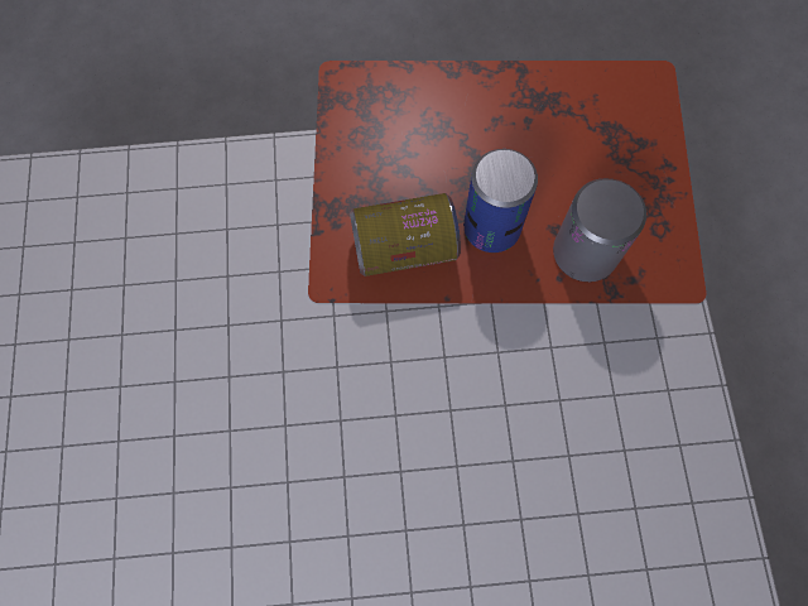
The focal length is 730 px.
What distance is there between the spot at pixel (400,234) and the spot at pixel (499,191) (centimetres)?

11 cm

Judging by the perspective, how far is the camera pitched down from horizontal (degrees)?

71 deg

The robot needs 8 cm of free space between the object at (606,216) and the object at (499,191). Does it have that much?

no

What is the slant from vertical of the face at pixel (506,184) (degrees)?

90 deg

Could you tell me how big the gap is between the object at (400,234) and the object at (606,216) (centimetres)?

11 cm

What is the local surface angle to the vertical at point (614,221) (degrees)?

90 deg

